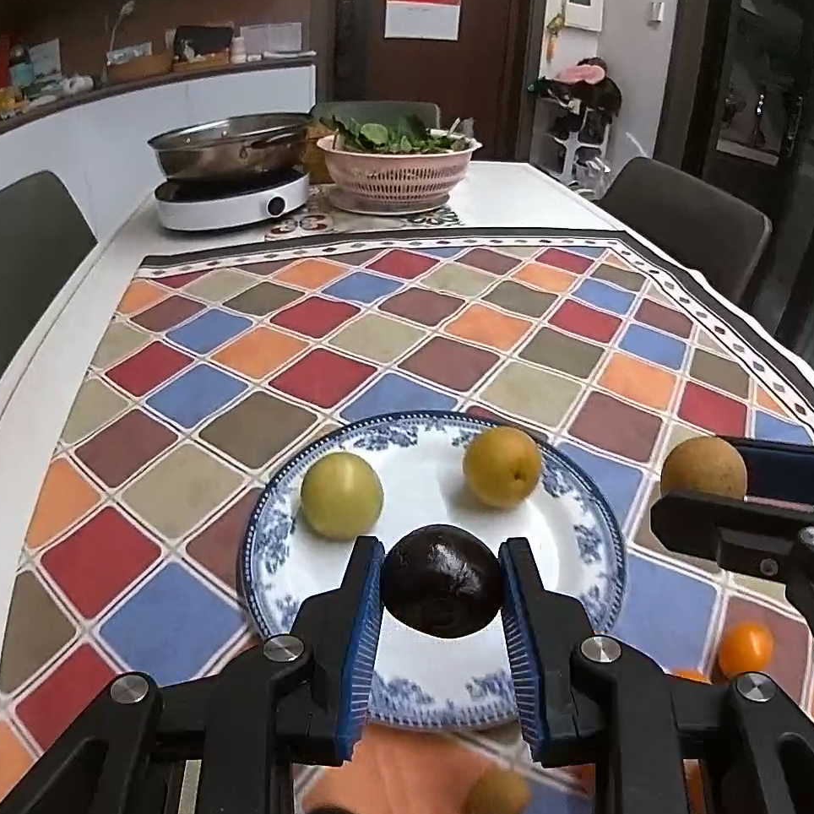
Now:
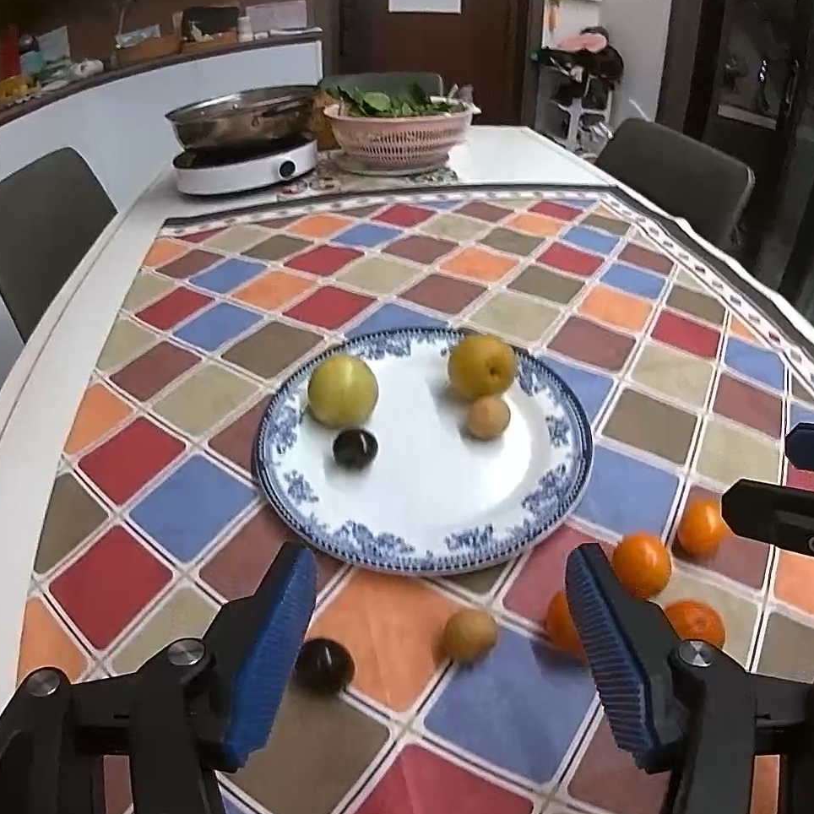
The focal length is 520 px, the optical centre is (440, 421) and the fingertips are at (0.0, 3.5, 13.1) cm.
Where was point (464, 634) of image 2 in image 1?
[491, 795]
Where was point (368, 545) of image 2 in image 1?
[379, 694]
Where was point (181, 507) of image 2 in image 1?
[157, 629]
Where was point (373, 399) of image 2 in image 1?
[377, 507]
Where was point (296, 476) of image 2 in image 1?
[291, 603]
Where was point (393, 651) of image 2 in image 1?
[412, 813]
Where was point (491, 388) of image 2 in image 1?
[513, 494]
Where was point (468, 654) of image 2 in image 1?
out of view
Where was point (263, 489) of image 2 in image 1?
[252, 616]
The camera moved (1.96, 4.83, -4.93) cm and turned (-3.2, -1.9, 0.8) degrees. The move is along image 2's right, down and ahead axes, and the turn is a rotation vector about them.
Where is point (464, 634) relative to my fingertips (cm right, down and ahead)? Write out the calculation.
Match in image 1: (491, 795)
Lens distortion: too large to triangulate
Depth ≈ 22.8 cm
Right of the camera ≈ 1.1 cm
Down from the camera ≈ 9.9 cm
Offset = (right, down, depth) − fingertips = (1.1, 9.9, 22.8) − (0.0, 3.5, 13.1) = (1.1, 6.4, 9.7) cm
If I closed now, would that point be between the fingertips? no
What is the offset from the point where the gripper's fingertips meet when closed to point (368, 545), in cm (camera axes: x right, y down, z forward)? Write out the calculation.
Match in image 1: (379, 694)
Lens distortion: too large to triangulate
Depth ≈ 27.4 cm
Right of the camera ≈ -3.9 cm
Down from the camera ≈ 6.7 cm
Offset = (right, down, depth) − fingertips = (-3.9, 6.7, 27.4) − (0.0, 3.5, 13.1) = (-3.9, 3.2, 14.3) cm
If I closed now, would that point be between the fingertips? no
